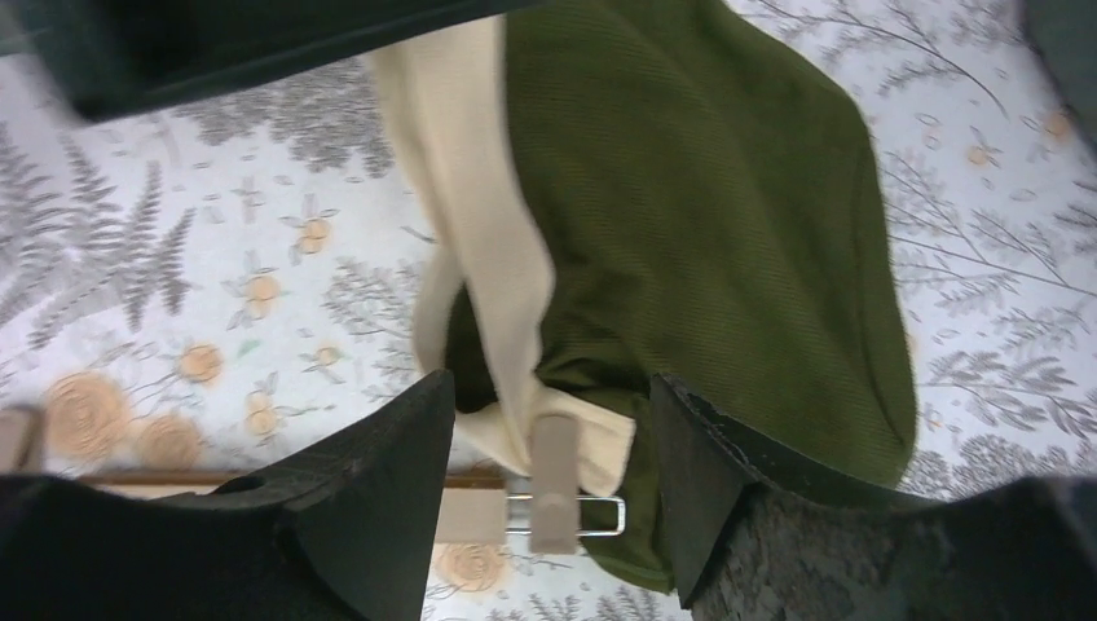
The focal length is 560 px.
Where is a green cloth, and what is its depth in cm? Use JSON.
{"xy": [695, 162], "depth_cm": 23.9}
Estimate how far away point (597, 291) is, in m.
0.238
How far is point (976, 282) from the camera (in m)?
0.263
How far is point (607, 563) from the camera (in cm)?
24.4
